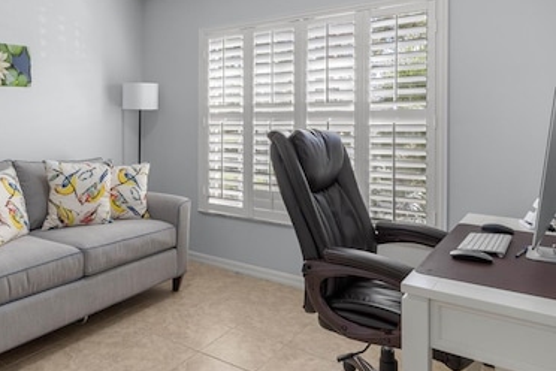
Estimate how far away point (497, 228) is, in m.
2.20
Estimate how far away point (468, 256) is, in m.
1.73
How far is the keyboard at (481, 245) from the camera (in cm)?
191.1
